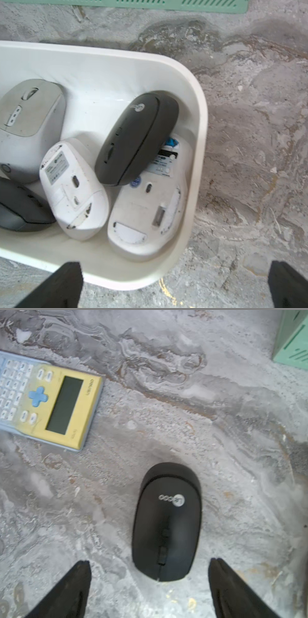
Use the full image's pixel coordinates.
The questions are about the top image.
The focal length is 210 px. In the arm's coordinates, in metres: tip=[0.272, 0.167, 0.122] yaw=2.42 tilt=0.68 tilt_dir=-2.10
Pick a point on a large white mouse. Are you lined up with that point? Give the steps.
Large white mouse: at (149, 208)
Spot straight below the gripper: (188, 249)
Error right in the image: about -0.035 m
Error up in the image: about 0.024 m
Image right, in the arm's axes = (cos(yaw), sin(yaw)) = (cos(2.42), sin(2.42)) = (-0.751, 0.661)
Image up, in the arm's axes = (-sin(yaw), cos(yaw)) = (-0.661, -0.751)
Move = error right * image right + error up * image up = -0.035 * (-0.751, 0.661) + 0.024 * (-0.661, -0.751) = (0.010, -0.041) m
Goal = tip + move = (0.272, 0.167) + (0.010, -0.041) = (0.282, 0.126) m
Distance to move = sqrt(0.010^2 + (-0.041)^2) = 0.042 m
Lined up (within 0.02 m)? 0.042 >= 0.02, so no
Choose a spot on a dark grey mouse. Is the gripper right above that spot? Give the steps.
Dark grey mouse: at (138, 139)
Spot straight below the gripper: (188, 249)
Error right in the image: about -0.043 m
Error up in the image: about 0.076 m
Image right, in the arm's axes = (cos(yaw), sin(yaw)) = (cos(2.42), sin(2.42)) = (-0.751, 0.661)
Image up, in the arm's axes = (-sin(yaw), cos(yaw)) = (-0.661, -0.751)
Move = error right * image right + error up * image up = -0.043 * (-0.751, 0.661) + 0.076 * (-0.661, -0.751) = (-0.018, -0.085) m
Goal = tip + move = (0.272, 0.167) + (-0.018, -0.085) = (0.254, 0.082) m
Distance to move = sqrt((-0.018)^2 + (-0.085)^2) = 0.087 m
Lined up (within 0.02 m)? 0.087 >= 0.02, so no
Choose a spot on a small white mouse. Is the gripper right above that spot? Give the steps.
Small white mouse: at (73, 190)
Spot straight below the gripper: (188, 249)
Error right in the image: about -0.110 m
Error up in the image: about 0.038 m
Image right, in the arm's axes = (cos(yaw), sin(yaw)) = (cos(2.42), sin(2.42)) = (-0.751, 0.661)
Image up, in the arm's axes = (-sin(yaw), cos(yaw)) = (-0.661, -0.751)
Move = error right * image right + error up * image up = -0.110 * (-0.751, 0.661) + 0.038 * (-0.661, -0.751) = (0.057, -0.101) m
Goal = tip + move = (0.272, 0.167) + (0.057, -0.101) = (0.329, 0.066) m
Distance to move = sqrt(0.057^2 + (-0.101)^2) = 0.116 m
Lined up (within 0.02 m)? 0.116 >= 0.02, so no
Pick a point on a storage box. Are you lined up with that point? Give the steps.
Storage box: at (181, 77)
Spot straight below the gripper: (188, 249)
Error right in the image: about -0.005 m
Error up in the image: about 0.119 m
Image right, in the arm's axes = (cos(yaw), sin(yaw)) = (cos(2.42), sin(2.42)) = (-0.751, 0.661)
Image up, in the arm's axes = (-sin(yaw), cos(yaw)) = (-0.661, -0.751)
Move = error right * image right + error up * image up = -0.005 * (-0.751, 0.661) + 0.119 * (-0.661, -0.751) = (-0.075, -0.093) m
Goal = tip + move = (0.272, 0.167) + (-0.075, -0.093) = (0.197, 0.074) m
Distance to move = sqrt((-0.075)^2 + (-0.093)^2) = 0.119 m
Lined up (within 0.02 m)? 0.119 >= 0.02, so no
